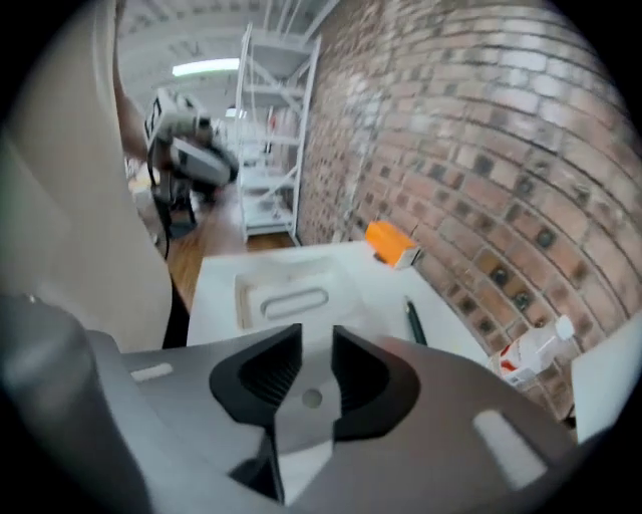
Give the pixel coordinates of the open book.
No open book in this image.
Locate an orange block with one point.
(393, 244)
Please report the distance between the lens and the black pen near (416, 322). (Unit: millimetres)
306 mm.
